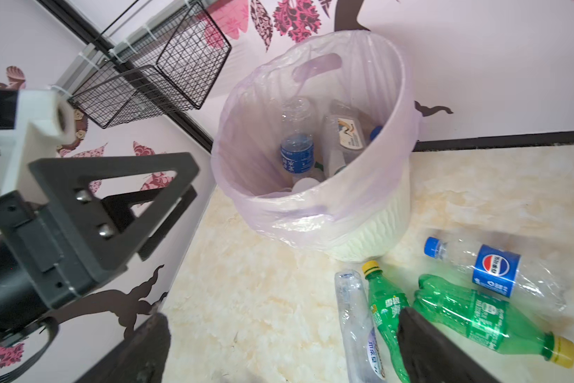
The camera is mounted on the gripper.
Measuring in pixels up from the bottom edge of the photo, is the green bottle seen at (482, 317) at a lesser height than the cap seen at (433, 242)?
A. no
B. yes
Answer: B
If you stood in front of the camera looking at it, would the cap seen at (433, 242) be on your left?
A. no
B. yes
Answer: B
